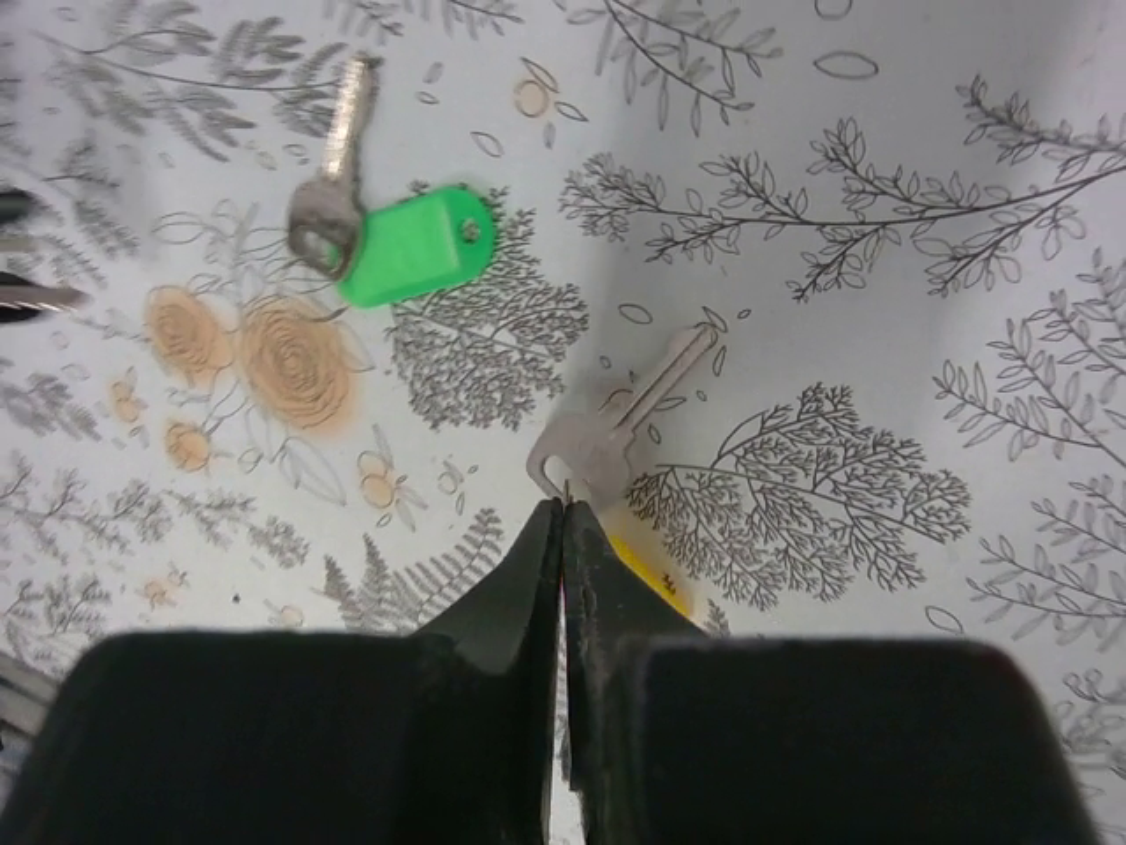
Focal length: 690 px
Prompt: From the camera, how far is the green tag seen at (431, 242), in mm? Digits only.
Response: 164

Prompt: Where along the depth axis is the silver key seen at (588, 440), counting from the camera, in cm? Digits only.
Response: 17.0

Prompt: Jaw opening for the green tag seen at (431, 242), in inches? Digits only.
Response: 0.8

